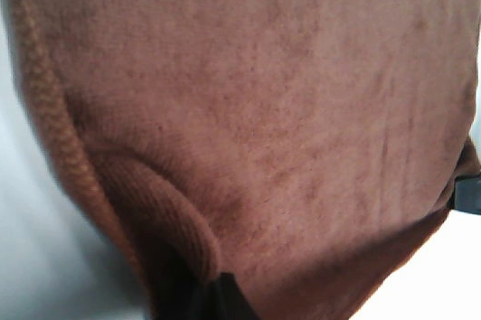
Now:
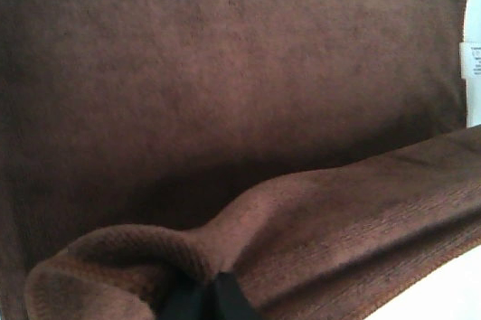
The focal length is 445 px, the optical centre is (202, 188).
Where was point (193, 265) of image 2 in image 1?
moved
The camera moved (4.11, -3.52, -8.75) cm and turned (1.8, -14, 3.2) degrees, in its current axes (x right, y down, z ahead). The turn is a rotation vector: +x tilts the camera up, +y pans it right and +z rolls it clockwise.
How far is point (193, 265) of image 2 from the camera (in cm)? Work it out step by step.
Match in image 1: it moved, so can't triangulate
Depth ≈ 11.5 cm
